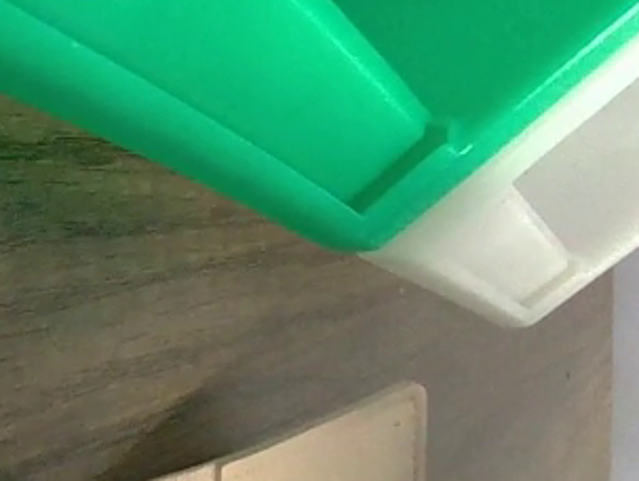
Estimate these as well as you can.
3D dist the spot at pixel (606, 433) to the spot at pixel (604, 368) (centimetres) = 5.3
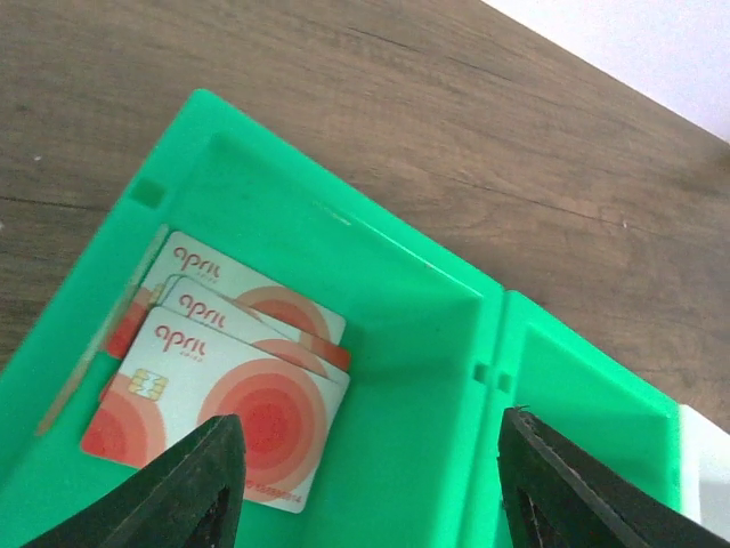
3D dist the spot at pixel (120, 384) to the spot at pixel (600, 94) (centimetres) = 46.1
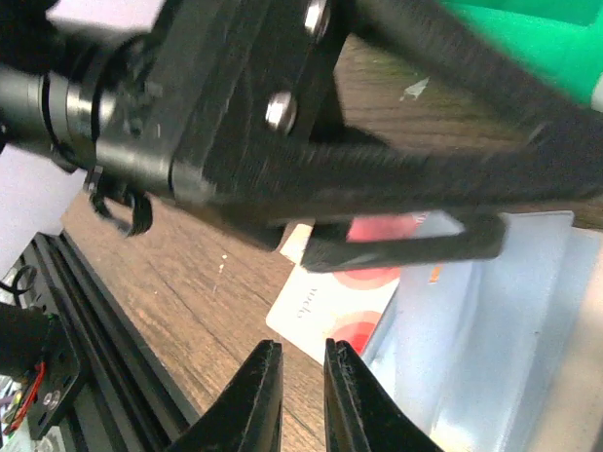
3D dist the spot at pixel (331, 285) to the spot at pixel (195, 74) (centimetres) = 15.3
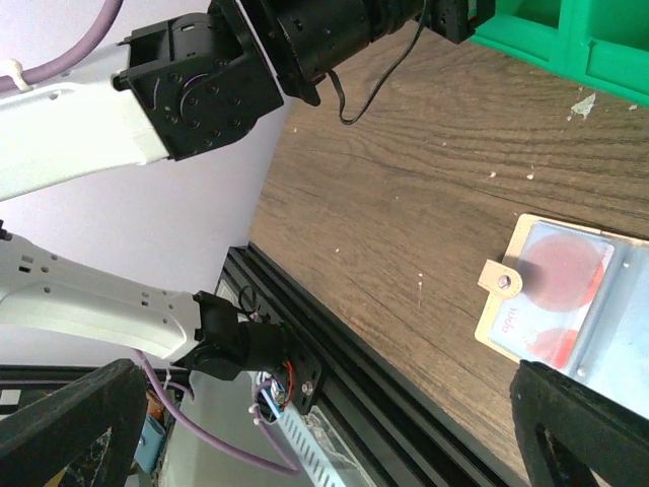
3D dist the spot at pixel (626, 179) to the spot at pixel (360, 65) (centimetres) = 37.2
